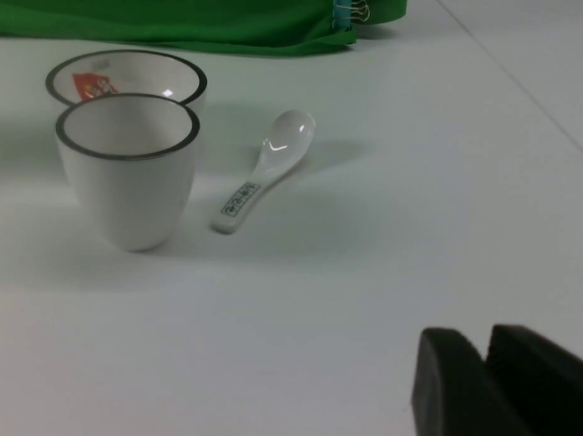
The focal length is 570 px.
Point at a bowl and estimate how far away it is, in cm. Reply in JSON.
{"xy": [126, 70], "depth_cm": 45.7}
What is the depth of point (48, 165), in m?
0.418
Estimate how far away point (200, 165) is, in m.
0.434
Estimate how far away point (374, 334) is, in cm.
31.0
